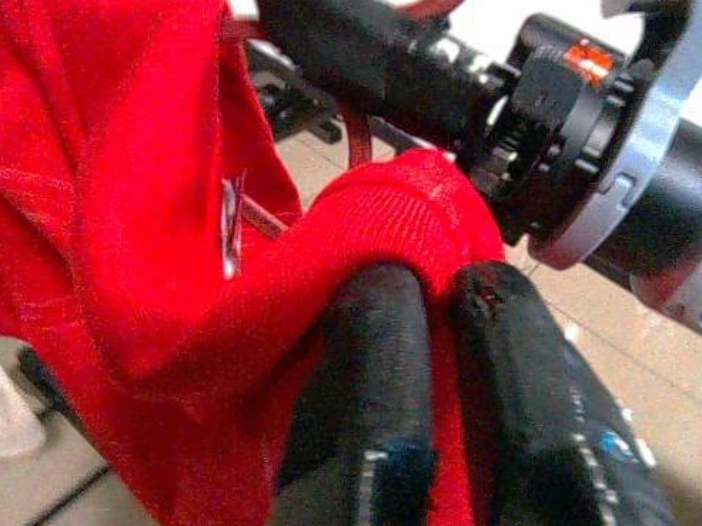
So how far away from us is the red cloth @ 383,201 in this picture (millimeters)? Answer: 91mm
Who is nearer to the camera, the spot at 532,138 or the spot at 234,33? Answer: the spot at 532,138
Can you tell how far the spot at 331,40 is from the camera (millimeters)? Answer: 143mm
Distance, the red cloth @ 383,201 to the spot at 490,351 (millimeters)? Answer: 32mm
Distance of the spot at 532,138 relative to the spot at 336,287 (millimeters)? Answer: 74mm
Please verify whether the lens is less than 100mm from the spot at 490,351. Answer: yep
Does the spot at 538,127 or the spot at 336,287 sit farther from the camera? Answer: the spot at 538,127
